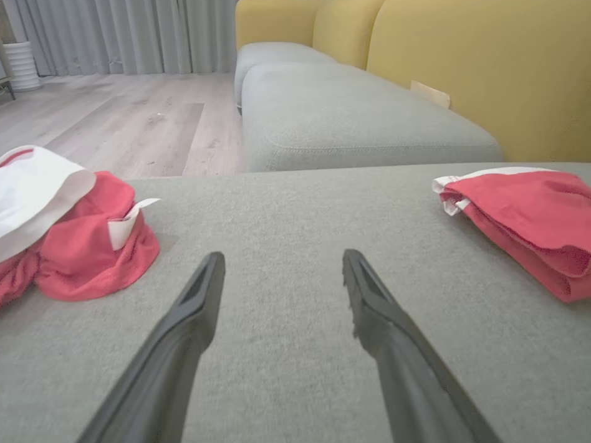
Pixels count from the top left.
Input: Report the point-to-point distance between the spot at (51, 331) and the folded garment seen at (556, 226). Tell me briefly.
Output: Close to 36.1 centimetres.
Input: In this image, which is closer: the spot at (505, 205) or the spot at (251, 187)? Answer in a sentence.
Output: The spot at (505, 205) is closer.
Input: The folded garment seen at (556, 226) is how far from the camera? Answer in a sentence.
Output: The depth is 22.6 centimetres.
